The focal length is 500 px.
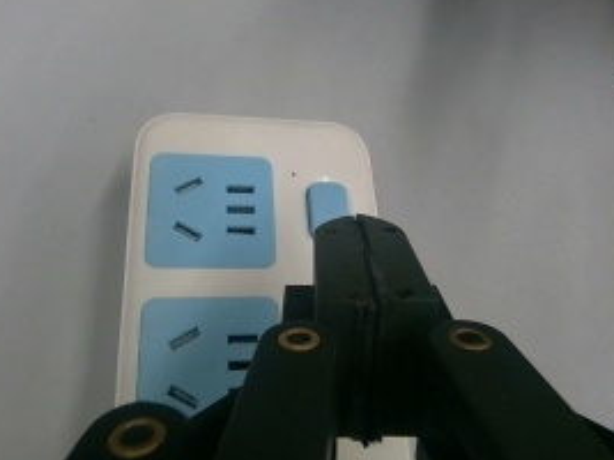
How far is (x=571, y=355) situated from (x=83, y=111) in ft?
0.63

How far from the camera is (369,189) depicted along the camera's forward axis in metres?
0.15

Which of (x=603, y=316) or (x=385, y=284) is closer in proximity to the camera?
(x=385, y=284)

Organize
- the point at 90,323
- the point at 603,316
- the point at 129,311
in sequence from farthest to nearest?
1. the point at 603,316
2. the point at 90,323
3. the point at 129,311

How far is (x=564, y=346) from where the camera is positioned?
0.18m

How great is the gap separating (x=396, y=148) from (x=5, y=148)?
5.43 inches

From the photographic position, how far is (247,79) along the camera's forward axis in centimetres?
19.3

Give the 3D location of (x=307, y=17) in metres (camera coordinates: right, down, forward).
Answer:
(0.000, -0.091, 0.212)

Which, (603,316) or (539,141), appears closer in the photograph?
(603,316)

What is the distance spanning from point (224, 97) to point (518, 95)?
12.8 cm

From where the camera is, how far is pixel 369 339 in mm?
76

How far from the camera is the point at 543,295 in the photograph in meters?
0.18

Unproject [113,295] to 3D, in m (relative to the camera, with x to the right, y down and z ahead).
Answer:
(-0.059, 0.020, 0.153)

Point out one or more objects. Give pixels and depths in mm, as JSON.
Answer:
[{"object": "strip", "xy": [212, 215], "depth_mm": 137}, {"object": "blue switch", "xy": [327, 201], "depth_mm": 144}]

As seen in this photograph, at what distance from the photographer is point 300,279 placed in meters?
0.13

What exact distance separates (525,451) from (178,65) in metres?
0.18

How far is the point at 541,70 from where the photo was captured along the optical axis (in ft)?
0.74

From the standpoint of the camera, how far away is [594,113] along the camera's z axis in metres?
0.22
